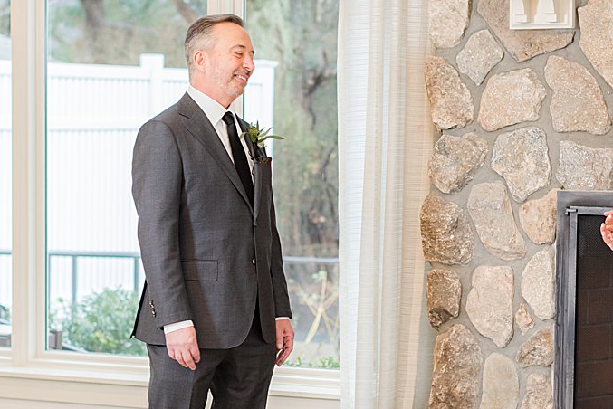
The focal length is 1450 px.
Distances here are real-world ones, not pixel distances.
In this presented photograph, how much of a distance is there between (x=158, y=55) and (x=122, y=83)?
0.57 feet

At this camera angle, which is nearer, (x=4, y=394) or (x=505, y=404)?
(x=505, y=404)

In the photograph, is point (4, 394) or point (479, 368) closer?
point (479, 368)

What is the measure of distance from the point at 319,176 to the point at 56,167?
1.05 meters

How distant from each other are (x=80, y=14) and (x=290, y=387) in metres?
1.59

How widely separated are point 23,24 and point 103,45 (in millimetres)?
319

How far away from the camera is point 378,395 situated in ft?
15.2

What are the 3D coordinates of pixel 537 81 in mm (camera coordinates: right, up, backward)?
(700, 373, -4390)

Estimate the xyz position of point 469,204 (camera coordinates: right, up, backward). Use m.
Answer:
(0.51, 0.00, -4.49)

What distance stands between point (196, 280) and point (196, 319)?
106mm

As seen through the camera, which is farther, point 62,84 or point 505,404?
point 62,84

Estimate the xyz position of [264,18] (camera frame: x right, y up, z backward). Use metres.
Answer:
(-0.14, 0.65, -5.10)

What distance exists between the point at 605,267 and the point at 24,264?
2265mm

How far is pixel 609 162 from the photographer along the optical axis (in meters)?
4.28

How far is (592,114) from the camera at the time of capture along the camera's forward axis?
4.31 m

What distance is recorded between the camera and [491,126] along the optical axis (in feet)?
14.6

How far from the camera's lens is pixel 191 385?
3.96 meters

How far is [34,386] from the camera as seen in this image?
5439mm

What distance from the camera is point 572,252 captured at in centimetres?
433

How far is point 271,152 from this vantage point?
16.8ft

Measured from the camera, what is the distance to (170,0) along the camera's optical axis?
5261 mm
